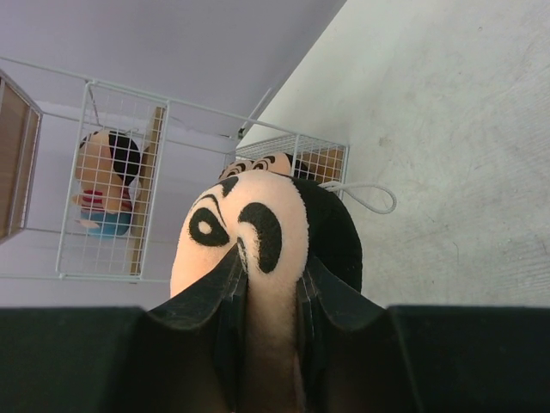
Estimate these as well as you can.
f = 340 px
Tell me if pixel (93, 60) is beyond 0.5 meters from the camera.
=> yep
